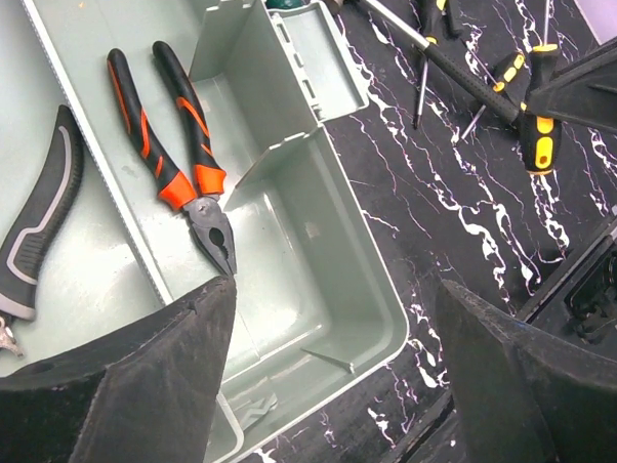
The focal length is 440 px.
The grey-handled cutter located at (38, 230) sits 149 mm from the gripper's fingertips.
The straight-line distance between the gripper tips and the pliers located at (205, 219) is 227 mm.
